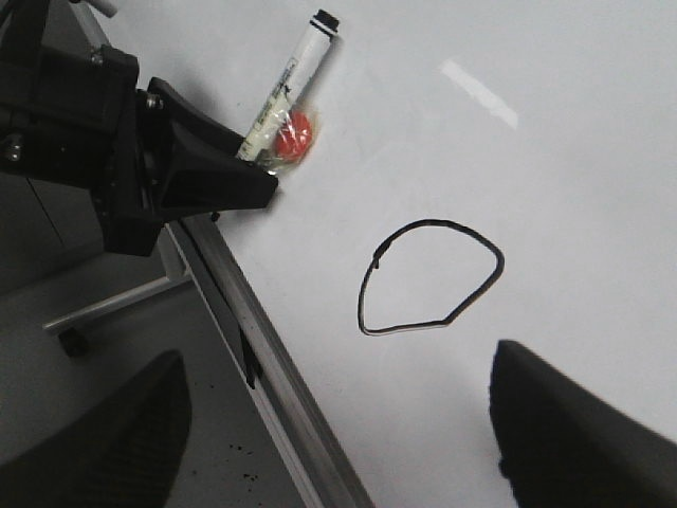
To be level with the red ball at pixel (295, 132), the gripper must still advance 8 in.
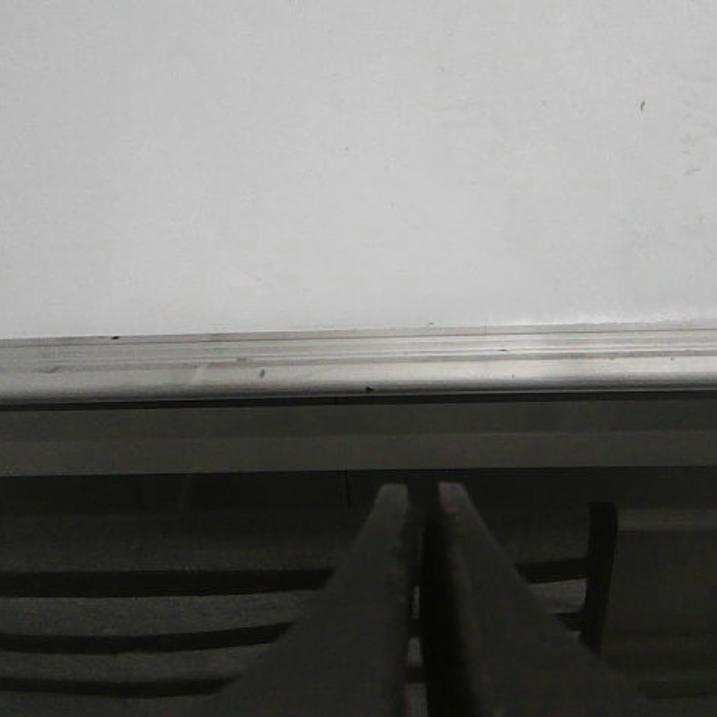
To be level with the rail at pixel (420, 363), the gripper must still advance 5 in.
